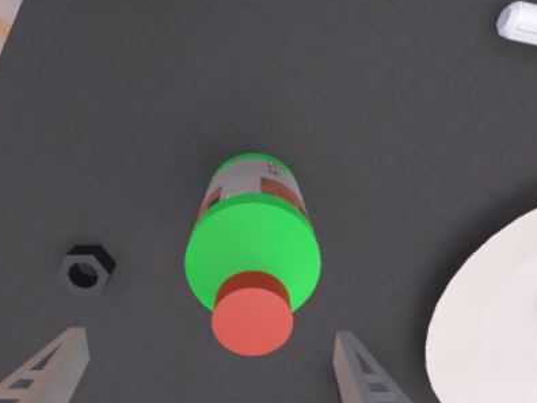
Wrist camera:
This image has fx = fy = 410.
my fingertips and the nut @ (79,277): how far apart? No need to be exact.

9 inches

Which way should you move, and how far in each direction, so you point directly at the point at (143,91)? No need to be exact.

2 inches to the left; 2 inches up

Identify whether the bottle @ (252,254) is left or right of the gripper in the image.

right

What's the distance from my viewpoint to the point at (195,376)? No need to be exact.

14 inches

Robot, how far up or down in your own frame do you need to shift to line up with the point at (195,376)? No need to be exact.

7 inches down

